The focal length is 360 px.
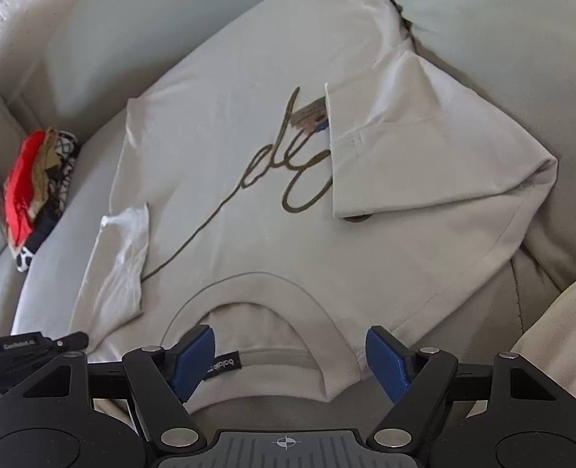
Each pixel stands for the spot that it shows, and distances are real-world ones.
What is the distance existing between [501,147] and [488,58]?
7.5 centimetres

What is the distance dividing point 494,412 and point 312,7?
0.47m

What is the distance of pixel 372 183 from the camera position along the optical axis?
219 millimetres

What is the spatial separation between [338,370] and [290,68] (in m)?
0.31

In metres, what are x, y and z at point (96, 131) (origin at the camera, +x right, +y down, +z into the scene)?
(-0.456, -0.249, 0.752)

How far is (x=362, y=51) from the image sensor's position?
1.020 feet

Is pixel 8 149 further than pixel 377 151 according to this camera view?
Yes

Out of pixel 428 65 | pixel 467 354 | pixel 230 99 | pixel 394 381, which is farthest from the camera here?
pixel 230 99

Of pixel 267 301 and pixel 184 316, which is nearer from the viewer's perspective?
pixel 267 301

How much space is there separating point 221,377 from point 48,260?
50.5 centimetres

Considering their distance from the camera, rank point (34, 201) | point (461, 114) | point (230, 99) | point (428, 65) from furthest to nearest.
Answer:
1. point (34, 201)
2. point (230, 99)
3. point (428, 65)
4. point (461, 114)

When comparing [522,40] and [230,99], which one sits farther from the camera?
[230,99]

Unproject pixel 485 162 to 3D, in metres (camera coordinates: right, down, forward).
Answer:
(0.115, -0.043, 0.186)

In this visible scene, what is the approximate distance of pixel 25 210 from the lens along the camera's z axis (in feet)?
1.94

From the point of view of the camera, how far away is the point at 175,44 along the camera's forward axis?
588mm

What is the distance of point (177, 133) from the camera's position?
43.9 centimetres

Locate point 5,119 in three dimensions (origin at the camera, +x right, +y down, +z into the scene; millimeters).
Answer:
(-745, -317, 702)

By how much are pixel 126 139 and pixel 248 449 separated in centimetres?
58.1

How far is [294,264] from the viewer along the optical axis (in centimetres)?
21.9

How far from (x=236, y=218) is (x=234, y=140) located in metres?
0.11

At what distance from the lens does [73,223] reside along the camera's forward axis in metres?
0.53

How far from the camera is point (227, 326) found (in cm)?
22.4

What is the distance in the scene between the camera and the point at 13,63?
709 mm
